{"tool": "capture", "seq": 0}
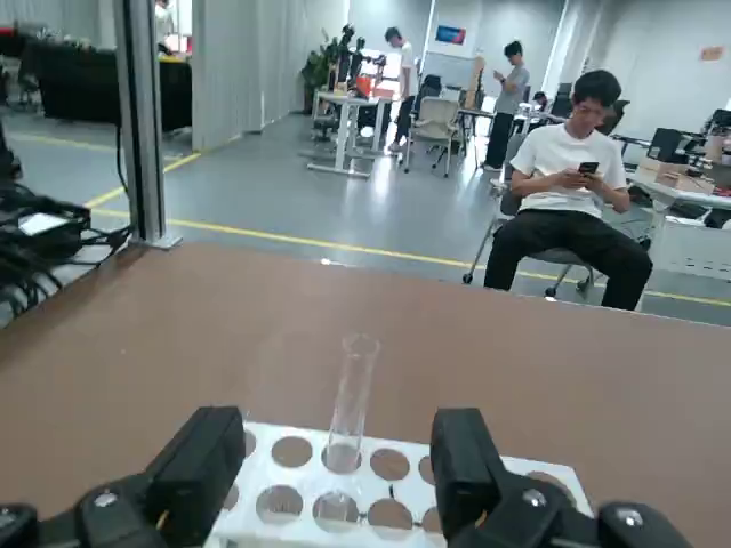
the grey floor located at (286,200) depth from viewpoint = 351 cm
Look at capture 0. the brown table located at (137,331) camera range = 49 cm
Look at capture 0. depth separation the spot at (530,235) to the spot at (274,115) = 460 cm
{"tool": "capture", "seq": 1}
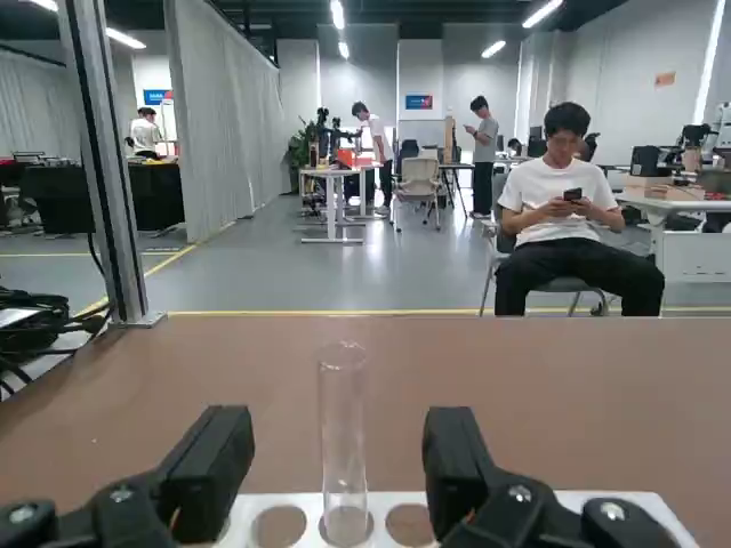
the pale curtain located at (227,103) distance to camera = 530 cm
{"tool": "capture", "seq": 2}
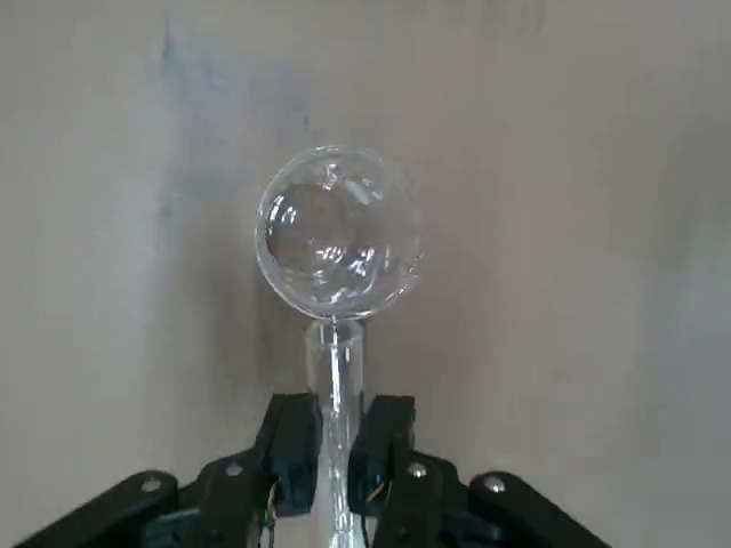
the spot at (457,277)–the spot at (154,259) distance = 20 cm
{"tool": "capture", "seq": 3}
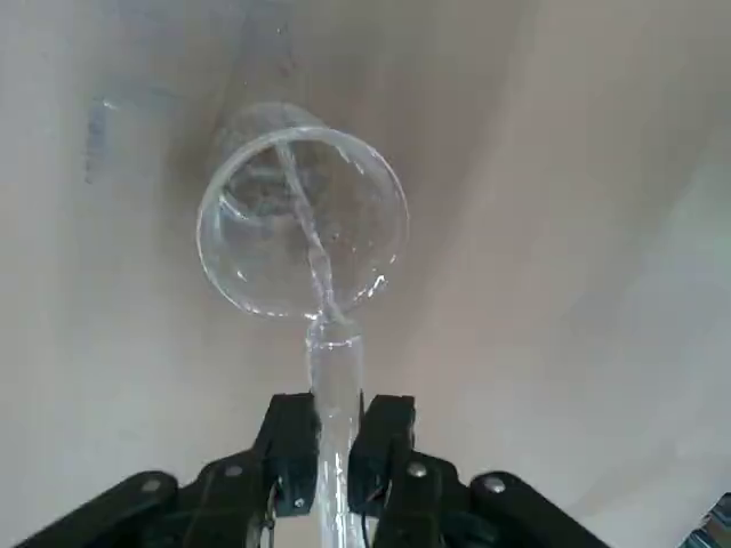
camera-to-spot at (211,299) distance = 27 cm
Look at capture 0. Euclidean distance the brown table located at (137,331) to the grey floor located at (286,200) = 313 cm
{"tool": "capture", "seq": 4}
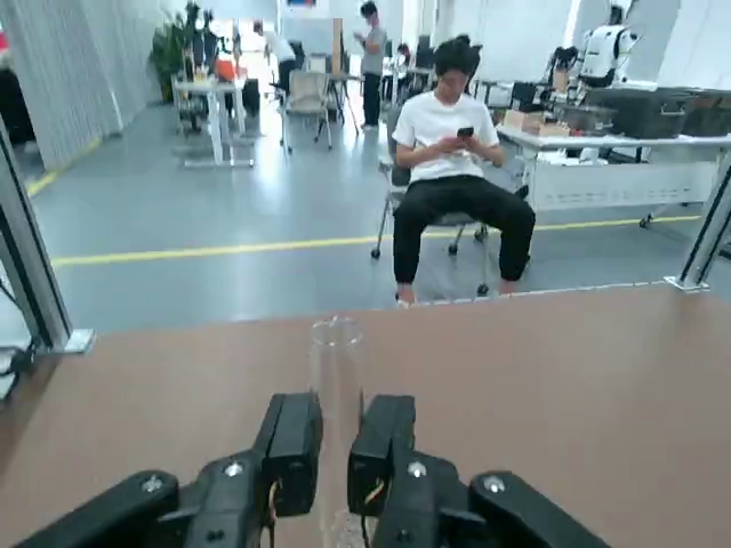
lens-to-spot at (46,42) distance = 393 cm
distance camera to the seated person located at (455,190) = 200 cm
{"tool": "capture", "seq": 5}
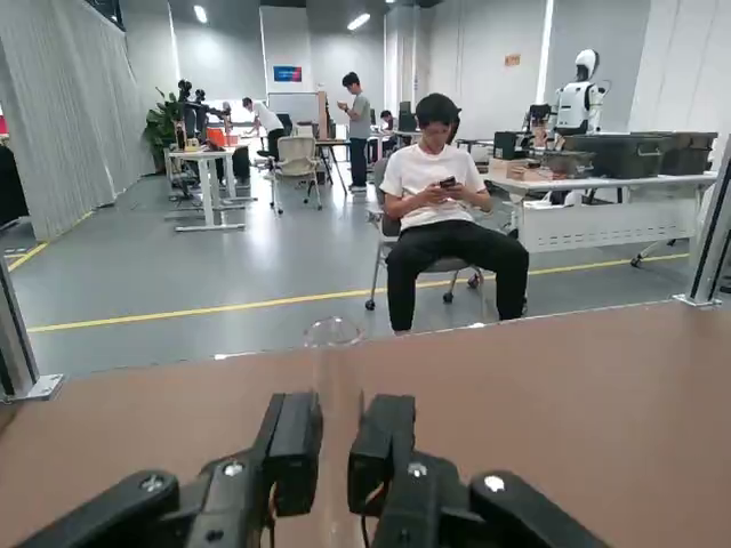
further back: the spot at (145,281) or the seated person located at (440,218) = the spot at (145,281)
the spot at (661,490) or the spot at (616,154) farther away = the spot at (616,154)
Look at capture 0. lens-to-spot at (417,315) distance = 61 cm
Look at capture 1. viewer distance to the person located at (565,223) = 199 cm
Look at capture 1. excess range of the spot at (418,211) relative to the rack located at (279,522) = 611 cm
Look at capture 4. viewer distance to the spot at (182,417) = 53 cm
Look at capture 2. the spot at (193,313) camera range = 27 cm
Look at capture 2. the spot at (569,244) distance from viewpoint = 34 cm
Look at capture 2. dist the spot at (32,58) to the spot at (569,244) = 37 cm
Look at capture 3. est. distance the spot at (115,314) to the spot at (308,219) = 12 cm
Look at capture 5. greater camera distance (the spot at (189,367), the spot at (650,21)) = the spot at (650,21)
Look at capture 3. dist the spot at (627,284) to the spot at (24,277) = 43 cm
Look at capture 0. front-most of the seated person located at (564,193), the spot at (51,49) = the seated person located at (564,193)
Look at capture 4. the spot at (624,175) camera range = 255 cm
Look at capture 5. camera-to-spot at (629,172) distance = 240 cm
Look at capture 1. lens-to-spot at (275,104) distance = 690 cm
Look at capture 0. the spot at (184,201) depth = 317 cm
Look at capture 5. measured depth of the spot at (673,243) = 373 cm
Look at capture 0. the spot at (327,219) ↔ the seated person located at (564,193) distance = 172 cm
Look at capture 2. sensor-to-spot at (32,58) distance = 24 cm
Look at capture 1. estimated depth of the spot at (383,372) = 50 cm
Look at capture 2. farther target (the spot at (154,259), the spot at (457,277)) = the spot at (457,277)
